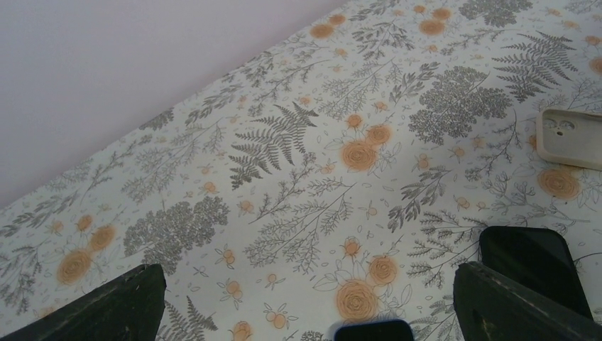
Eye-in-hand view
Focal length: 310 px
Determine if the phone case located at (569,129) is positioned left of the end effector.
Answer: No
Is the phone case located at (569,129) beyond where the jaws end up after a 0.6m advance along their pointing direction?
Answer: No
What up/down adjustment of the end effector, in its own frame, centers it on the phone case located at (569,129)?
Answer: 0.040m down
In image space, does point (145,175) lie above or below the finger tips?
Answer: Above
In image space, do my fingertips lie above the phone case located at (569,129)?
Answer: No
